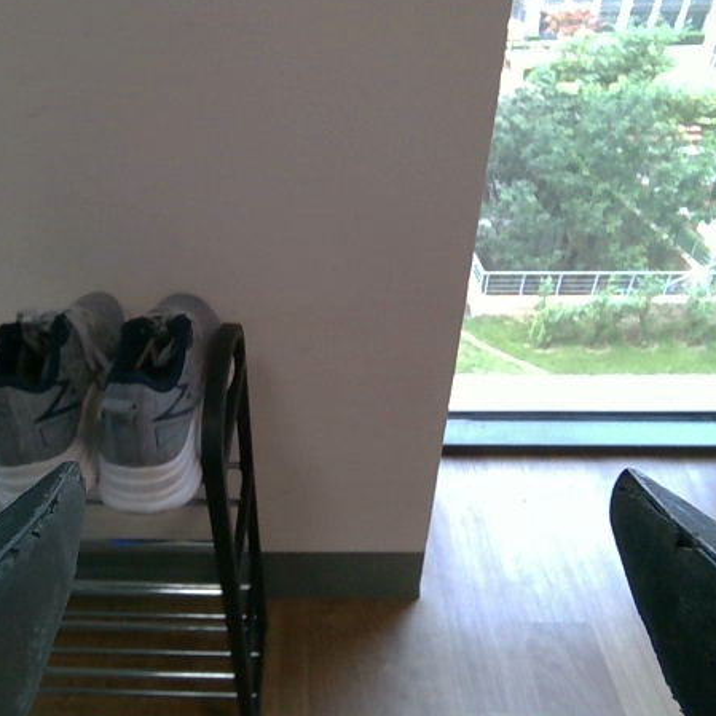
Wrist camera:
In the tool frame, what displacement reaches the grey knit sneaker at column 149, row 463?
Go 0.117 m to the left, 0.238 m down and 0.280 m forward.

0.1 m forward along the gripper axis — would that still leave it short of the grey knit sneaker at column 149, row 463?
Yes.

